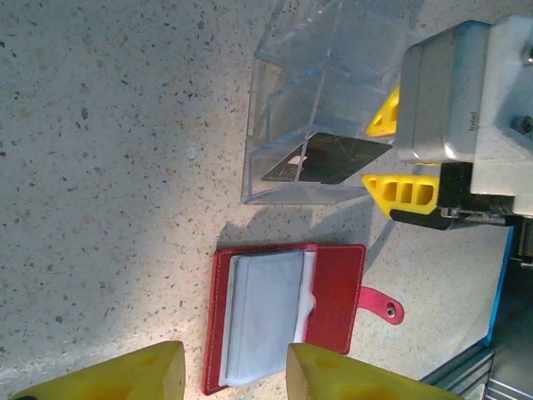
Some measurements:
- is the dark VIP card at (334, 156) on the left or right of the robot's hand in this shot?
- Right.
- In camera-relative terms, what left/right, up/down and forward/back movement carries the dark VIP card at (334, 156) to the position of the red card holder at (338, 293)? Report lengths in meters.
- Right by 0.024 m, then down by 0.104 m, then forward by 0.074 m.
